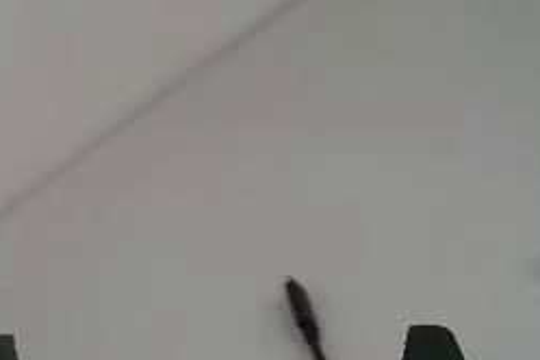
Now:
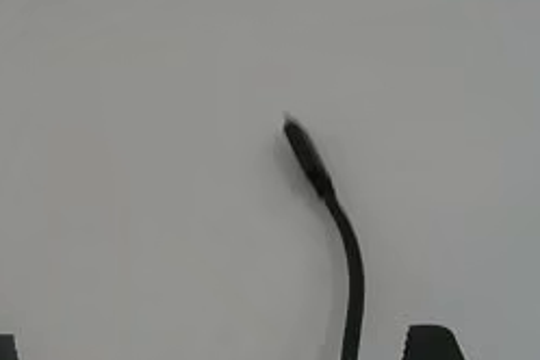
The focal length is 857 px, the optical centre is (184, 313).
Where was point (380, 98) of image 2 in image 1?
[369, 266]
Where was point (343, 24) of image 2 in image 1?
[347, 206]
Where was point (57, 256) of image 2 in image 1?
out of view
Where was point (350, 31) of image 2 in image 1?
[352, 211]
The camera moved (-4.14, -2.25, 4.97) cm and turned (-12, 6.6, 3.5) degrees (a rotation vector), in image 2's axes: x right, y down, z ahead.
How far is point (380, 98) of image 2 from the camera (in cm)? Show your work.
Match in image 1: (369, 266)
Lens distortion: small
Without the rotation = (369, 266) rotated by (12, -6.6, -3.5) degrees = (263, 75)
Disparity in x = 263 - 380 = -117 px
Pixels from centre = 263 - 184 = 79 px
Depth = (focal length * move right - pixels from centre * move ahead) / disparity = (857 * (-4.14) - 79 * 4.97) / (-117) = (-3547.98 - 392.63) / (-117) = -3940.61 / (-117) = 33.7 cm
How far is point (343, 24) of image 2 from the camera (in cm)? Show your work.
Match in image 1: (347, 206)
Lens distortion: small
Without the rotation = (347, 206) rotated by (12, -6.6, -3.5) degrees = (239, 12)
Disparity in x = 239 - 343 = -104 px
Pixels from centre = 239 - 184 = 55 px
Depth = (focal length * move right - pixels from centre * move ahead) / disparity = (857 * (-4.14) - 55 * 4.97) / (-104) = (-3547.98 - 273.35) / (-104) = -3821.33 / (-104) = 36.7 cm
